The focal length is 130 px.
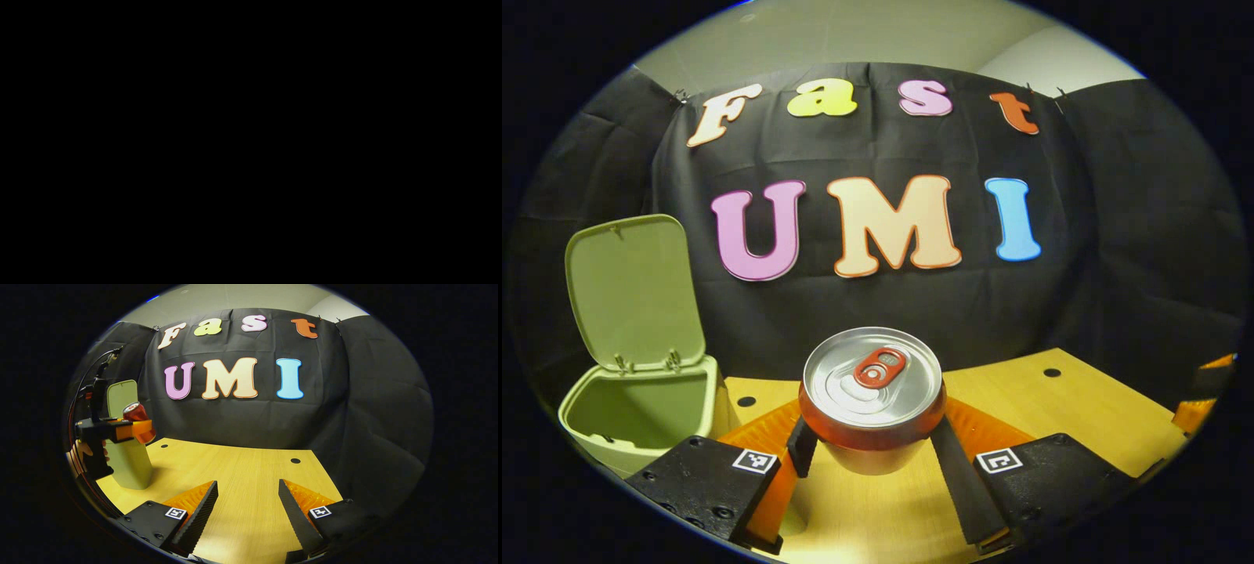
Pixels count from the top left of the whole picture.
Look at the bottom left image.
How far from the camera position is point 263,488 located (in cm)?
43.9

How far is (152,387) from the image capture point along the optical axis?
0.777m

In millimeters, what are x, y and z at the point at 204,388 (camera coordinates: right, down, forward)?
(-262, -343, 729)

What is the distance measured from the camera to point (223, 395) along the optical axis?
0.726 metres

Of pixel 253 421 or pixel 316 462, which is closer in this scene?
pixel 316 462

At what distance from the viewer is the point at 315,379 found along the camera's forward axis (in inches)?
24.13

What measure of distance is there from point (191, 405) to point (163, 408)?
25.7 centimetres

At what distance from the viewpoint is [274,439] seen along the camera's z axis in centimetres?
77.6

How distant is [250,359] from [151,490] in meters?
0.904

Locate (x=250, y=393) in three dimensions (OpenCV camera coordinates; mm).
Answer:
(25, -280, 701)

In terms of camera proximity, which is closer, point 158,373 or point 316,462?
point 316,462

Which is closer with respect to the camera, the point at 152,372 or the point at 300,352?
the point at 300,352

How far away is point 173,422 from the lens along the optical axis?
823 millimetres

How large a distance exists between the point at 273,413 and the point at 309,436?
0.287 meters

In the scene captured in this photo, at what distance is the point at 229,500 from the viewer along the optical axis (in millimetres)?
378

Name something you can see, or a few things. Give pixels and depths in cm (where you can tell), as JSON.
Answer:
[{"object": "tabletop", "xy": [241, 467], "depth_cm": 57.9}, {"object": "can", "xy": [137, 416]}, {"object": "open lid", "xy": [120, 396]}]

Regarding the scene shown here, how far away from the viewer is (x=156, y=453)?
0.627m

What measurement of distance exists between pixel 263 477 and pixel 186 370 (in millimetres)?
868
